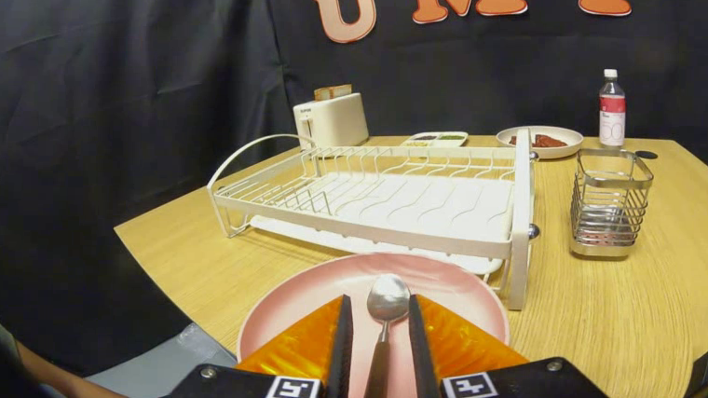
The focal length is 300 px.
Any idea how far the white toaster seen at (331, 118) is from the shallow dish seen at (437, 138)?
Approximately 0.265 m.
Find the distance between the white toaster seen at (331, 118) and the camera.
Approximately 0.698 m.
Using depth, how far is the white dish rack seen at (385, 200) from the pink plate seen at (301, 294)?
Approximately 0.230 m.
